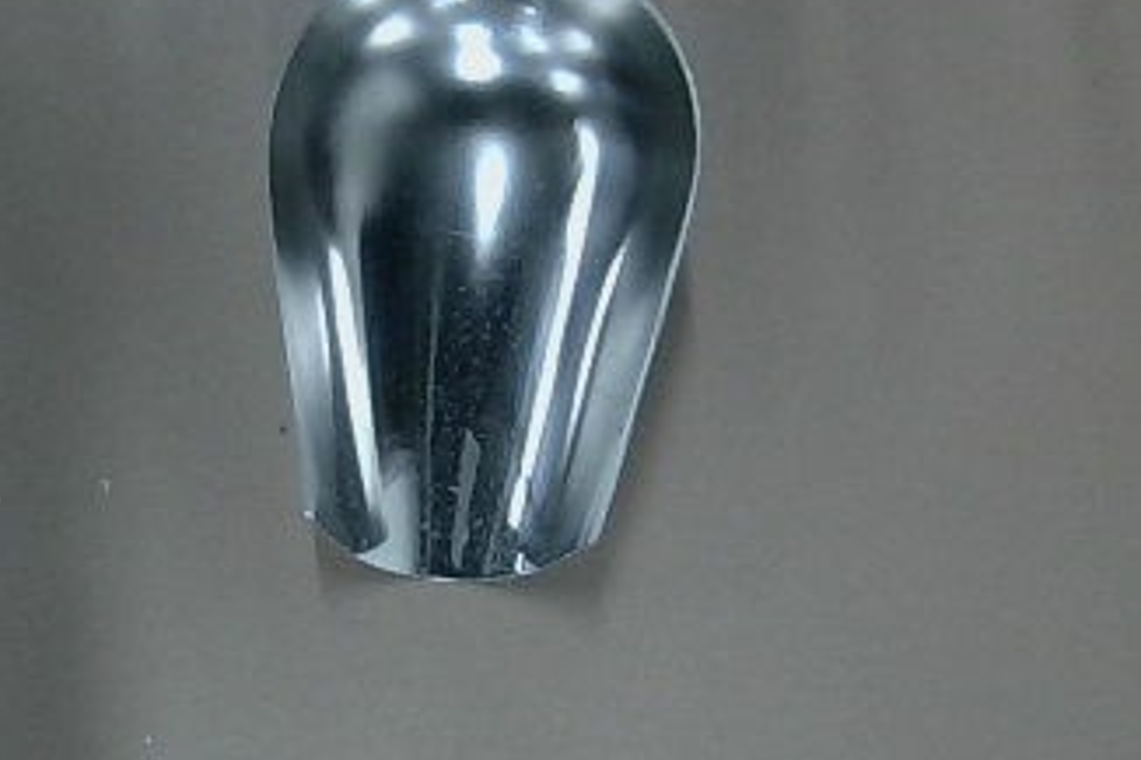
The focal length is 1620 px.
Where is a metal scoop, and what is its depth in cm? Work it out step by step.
Location: (484, 302)
Edges: (271, 126), (698, 126)
Apparent size = 698 - 271 = 427 px
Actual size: about 9.4 cm
Distance from the camera = focal length * actual size / apparent size = 1620 * 9.4 / 427 = 35.7 cm
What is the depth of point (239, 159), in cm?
39.8
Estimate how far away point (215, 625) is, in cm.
39.5
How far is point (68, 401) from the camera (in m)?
0.40
